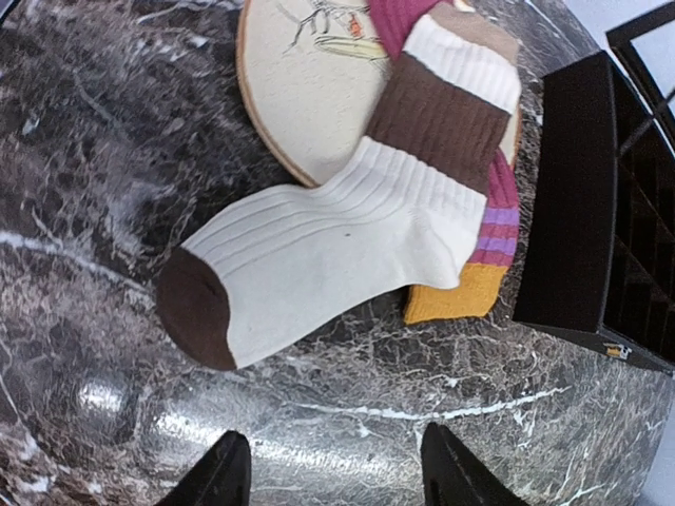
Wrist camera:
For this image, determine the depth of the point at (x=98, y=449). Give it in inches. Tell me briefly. Somewhere near 5.8 in.
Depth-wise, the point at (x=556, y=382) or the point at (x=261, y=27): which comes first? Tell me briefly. The point at (x=261, y=27) is closer.
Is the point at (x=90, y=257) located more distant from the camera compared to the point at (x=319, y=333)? No.
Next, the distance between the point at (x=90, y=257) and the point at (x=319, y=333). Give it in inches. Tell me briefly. The distance is about 5.0 in.
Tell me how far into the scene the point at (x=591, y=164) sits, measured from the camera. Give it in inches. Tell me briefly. The point at (x=591, y=164) sits about 8.6 in away.
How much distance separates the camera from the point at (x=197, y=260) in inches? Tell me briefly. It's roughly 6.2 in from the lens.
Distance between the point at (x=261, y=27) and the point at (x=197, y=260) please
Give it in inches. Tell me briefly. Close to 4.9 in.
